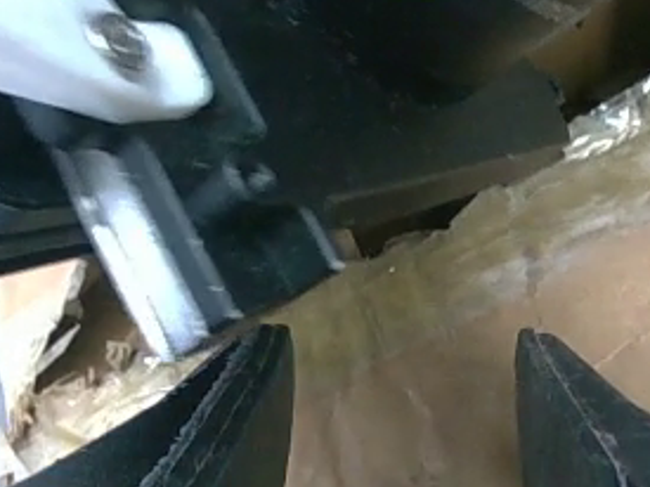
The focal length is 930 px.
Estimate the distance from the camera to point (419, 400). No need to be exact.
Answer: It's 17 cm away.
How far back from the lens is point (263, 381)? No need to be exact.
Answer: Point (263, 381) sits about 12 cm away.
Looking at this photo, what's the depth of point (495, 251)? No need to be exact.
Answer: 17 cm or so.
In this picture, how far from the camera is point (109, 197)? No need to be exact.
Answer: Its depth is about 8 cm.
quick q: point (367, 69) farther from cam than point (303, 431)? Reply YES or NO.
Answer: NO
what depth is point (339, 69) at
No need to be exact.
Answer: Roughly 10 cm from the viewpoint.
